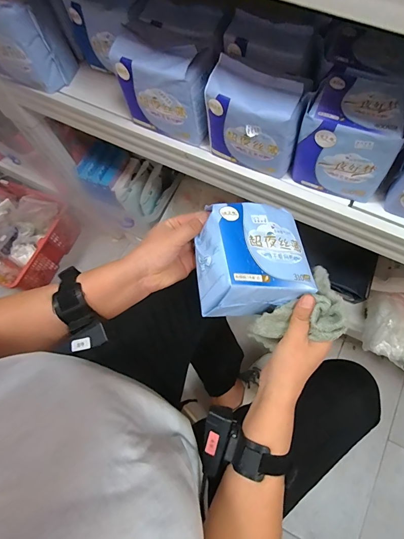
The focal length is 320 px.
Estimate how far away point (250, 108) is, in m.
0.410
